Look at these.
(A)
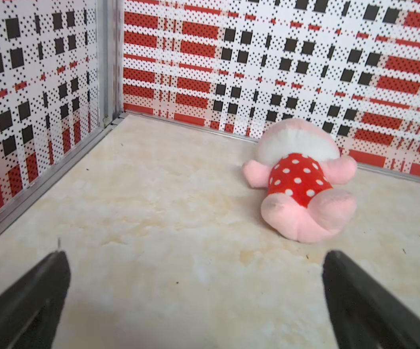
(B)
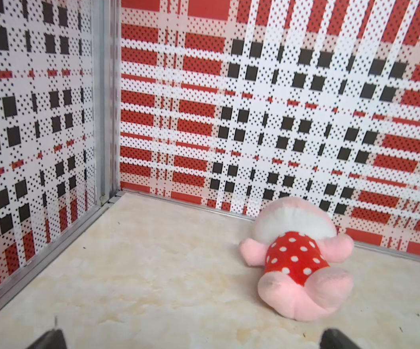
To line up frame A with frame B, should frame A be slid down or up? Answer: down
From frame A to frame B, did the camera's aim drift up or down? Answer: up
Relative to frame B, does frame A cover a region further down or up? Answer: down
